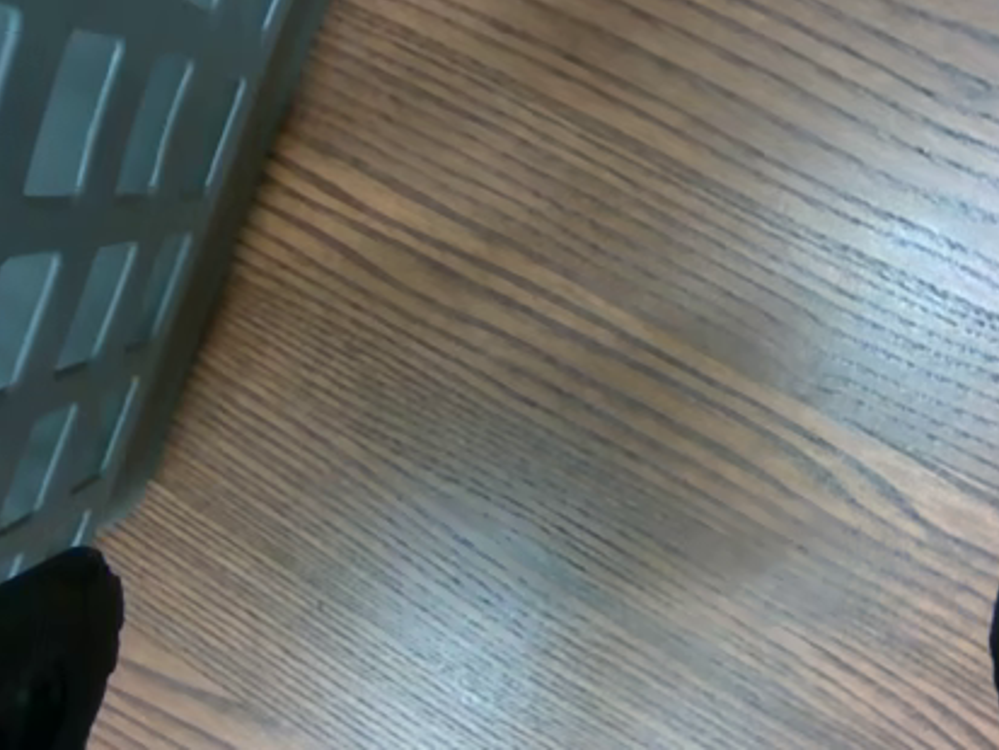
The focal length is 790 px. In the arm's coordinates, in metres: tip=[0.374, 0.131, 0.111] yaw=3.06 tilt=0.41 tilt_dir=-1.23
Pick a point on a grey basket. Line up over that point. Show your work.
Grey basket: at (35, 35)
Going straight down, the gripper lands at: (610, 405)
Offset right in the image ≈ -0.083 m
Offset up in the image ≈ 0.074 m
Image right, in the arm's axes = (cos(yaw), sin(yaw)) = (cos(3.06), sin(3.06)) = (-0.997, 0.082)
Image up, in the arm's axes = (-sin(yaw), cos(yaw)) = (-0.082, -0.997)
Move = offset right × image right + offset up × image up = -0.083 × (-0.997, 0.082) + 0.074 × (-0.082, -0.997) = (0.077, -0.081) m
Target = tip + move = (0.374, 0.131) + (0.077, -0.081) = (0.451, 0.050) m
Length of the move = √(0.077² + (-0.081)²) = 0.112 m
Lined up before moving (within 0.02 m)? 0.112 ≥ 0.02, so no
